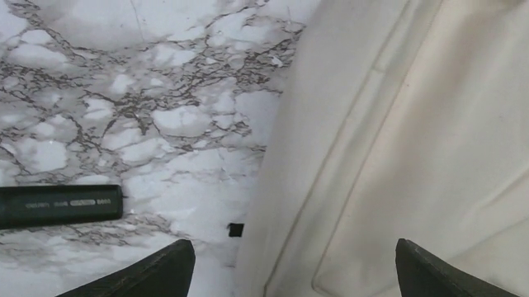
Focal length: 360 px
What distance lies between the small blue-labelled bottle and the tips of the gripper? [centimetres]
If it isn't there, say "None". None
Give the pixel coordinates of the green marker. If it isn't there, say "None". [41, 206]
